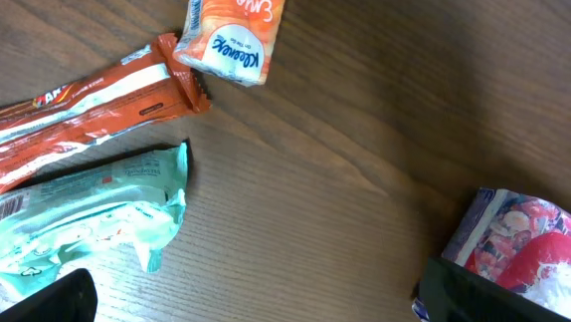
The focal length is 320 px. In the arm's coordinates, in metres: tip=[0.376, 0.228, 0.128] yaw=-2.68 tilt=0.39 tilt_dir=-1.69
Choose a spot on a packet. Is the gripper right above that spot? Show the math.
Packet: at (111, 204)
Where the gripper would land: (207, 202)
Offset right in the image ~ -0.053 m
Offset up in the image ~ 0.011 m
Image right, in the arm's axes = (cos(yaw), sin(yaw)) = (cos(-2.68), sin(-2.68)) = (-0.895, -0.445)
Image up, in the arm's axes = (-sin(yaw), cos(yaw)) = (0.445, -0.895)
Move = offset right * image right + offset up * image up = -0.053 * (-0.895, -0.445) + 0.011 * (0.445, -0.895) = (0.052, 0.014) m
New position = tip + move = (0.376, 0.228) + (0.052, 0.014) = (0.428, 0.242) m
Distance to move = sqrt(0.052**2 + 0.014**2) = 0.054 m
Lined up (within 0.02 m)? 0.054 >= 0.02, so no
